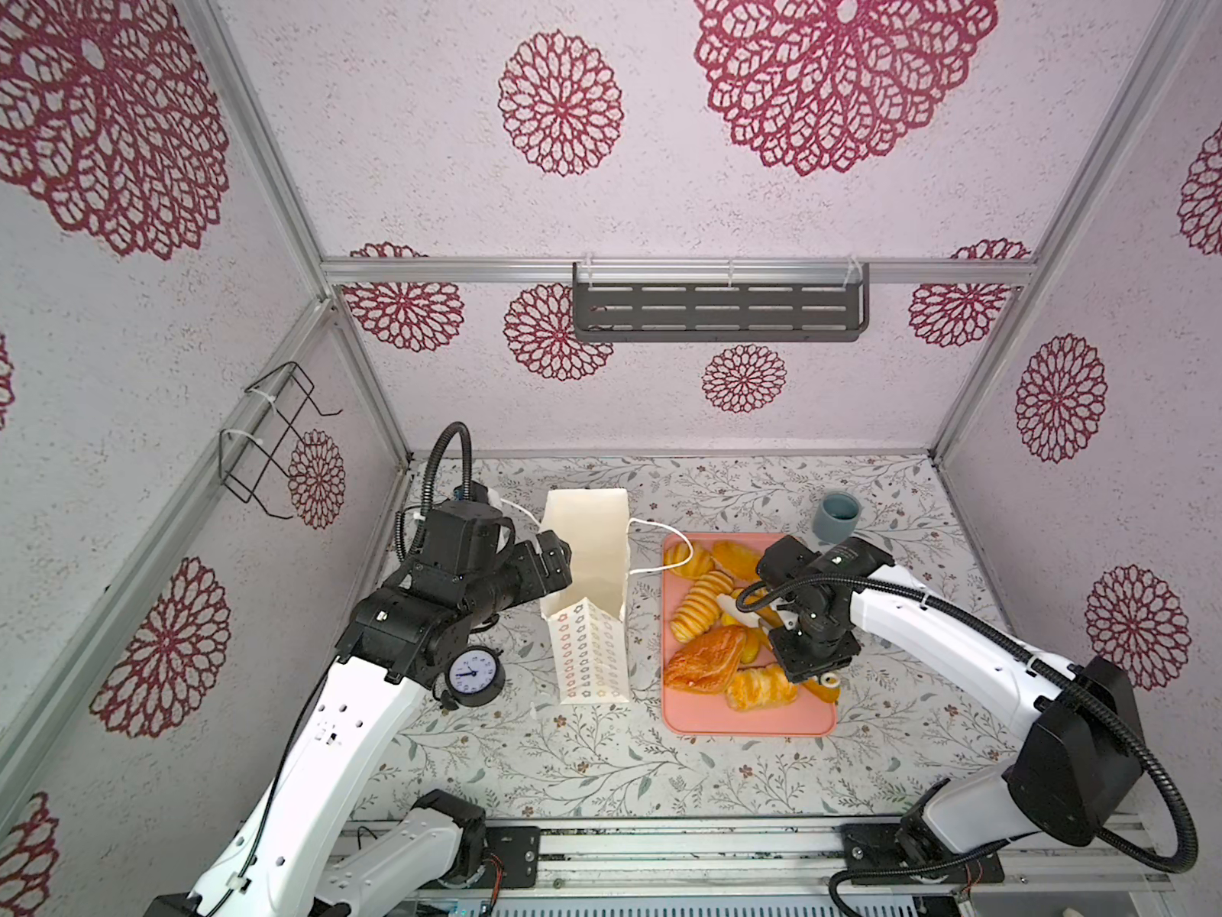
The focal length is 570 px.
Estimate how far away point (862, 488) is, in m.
1.183
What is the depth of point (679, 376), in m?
1.145
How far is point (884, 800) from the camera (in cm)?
80.4
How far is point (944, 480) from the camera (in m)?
1.266
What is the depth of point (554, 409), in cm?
119.8
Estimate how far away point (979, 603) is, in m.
1.006
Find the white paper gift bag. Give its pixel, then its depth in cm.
(586, 613), 72.4 cm
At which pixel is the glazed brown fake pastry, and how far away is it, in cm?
(707, 662), 85.6 cm
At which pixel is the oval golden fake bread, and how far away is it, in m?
(726, 552), 1.021 m
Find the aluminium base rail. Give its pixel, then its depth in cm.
(799, 860), 76.9 cm
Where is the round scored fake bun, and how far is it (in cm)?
(696, 560), 101.4 cm
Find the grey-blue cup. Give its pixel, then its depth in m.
(835, 521), 1.048 m
